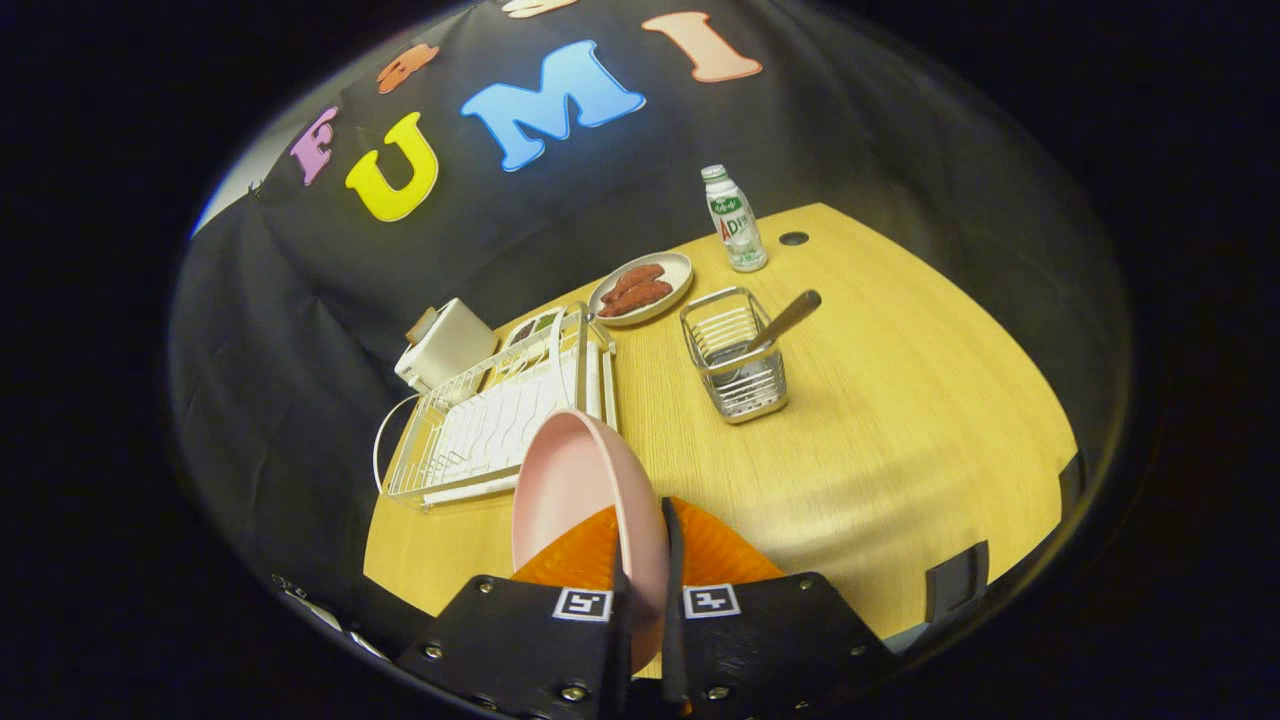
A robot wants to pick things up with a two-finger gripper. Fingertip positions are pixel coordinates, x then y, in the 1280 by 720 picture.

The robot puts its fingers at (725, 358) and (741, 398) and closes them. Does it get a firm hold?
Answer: Yes

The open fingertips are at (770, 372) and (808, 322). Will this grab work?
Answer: No

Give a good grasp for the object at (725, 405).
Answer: [[687, 390], [719, 357]]

